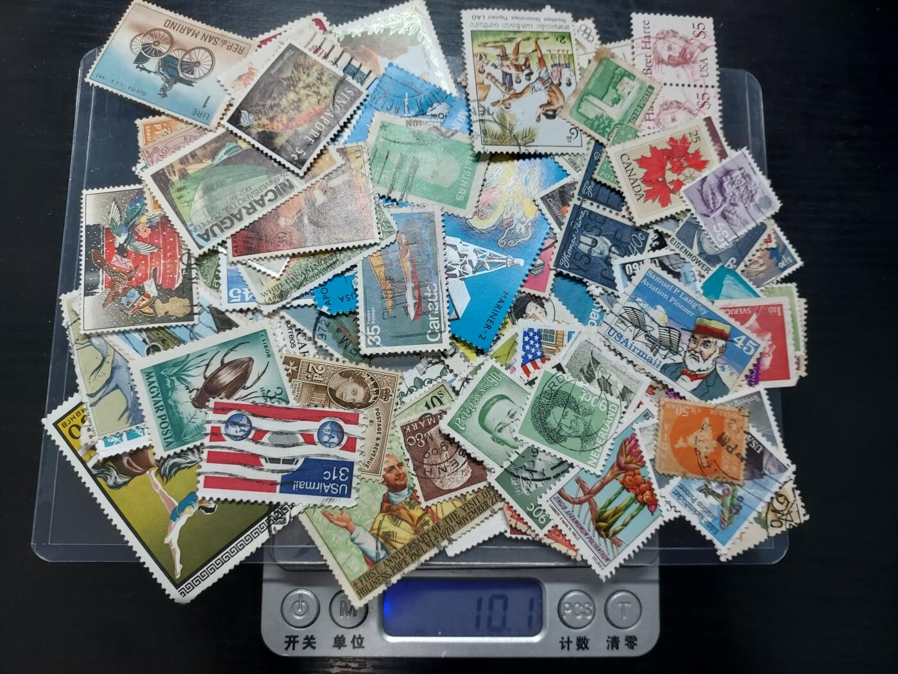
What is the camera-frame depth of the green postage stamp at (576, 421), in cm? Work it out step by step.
Opposite edges: (528, 401), (612, 437)
True span across the line of sight ≈ 2.4 cm
Span in the image = √((612 − 528)² + (437 − 401)²) = 91 px
Focal length ≈ 620 px
Depth = focal length × true span / span in the image = 620 × 2.4 / 91 = 16.4 cm
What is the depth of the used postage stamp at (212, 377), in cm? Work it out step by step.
Opposite edges: (142, 410), (283, 366)
True span across the line of sight ≈ 3.8 cm
Span in the image = √((283 − 142)² + (410 − 366)²) = 148 px
Depth = focal length × true span / span in the image = 620 × 3.8 / 148 = 15.9 cm
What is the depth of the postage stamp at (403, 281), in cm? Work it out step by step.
Opposite edges: (399, 207), (406, 353)
True span across the line of sight ≈ 3.9 cm
Span in the image = √((406 − 399)² + (353 − 207)²) = 146 px
Depth = focal length × true span / span in the image = 620 × 3.9 / 146 = 16.6 cm
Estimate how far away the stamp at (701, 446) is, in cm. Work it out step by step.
Opposite edges: (656, 437), (746, 448)
True span across the line of sight ≈ 2.4 cm
Span in the image = √((746 − 656)² + (448 − 437)²) = 91 px
Depth = focal length × true span / span in the image = 620 × 2.4 / 91 = 16.4 cm
